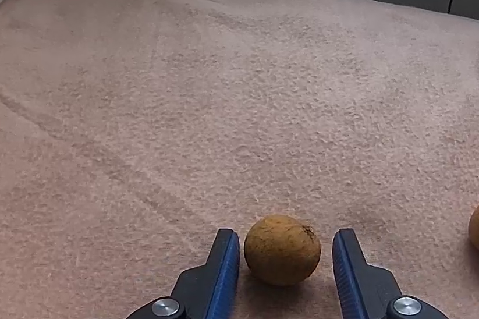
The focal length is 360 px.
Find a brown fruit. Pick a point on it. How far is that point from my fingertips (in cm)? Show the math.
Where the fingertips would meet: at (285, 240), depth ≈ 13.1 cm
Brown fruit: at (282, 250), depth ≈ 10.8 cm
Forward = object depth - fingertip depth = 10.8 - 13.1 = -2.3 cm
Right of the fingertips ≈ -0.1 cm
Down from the fingertips ≈ -0.3 cm
Total distance = √(forward² + right² + down²) = √((-2.3)² + (-0.1)² + (-0.3)²) = 2.3 cm
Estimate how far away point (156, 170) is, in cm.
14.0
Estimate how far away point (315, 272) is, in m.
0.123
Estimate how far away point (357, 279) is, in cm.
8.9
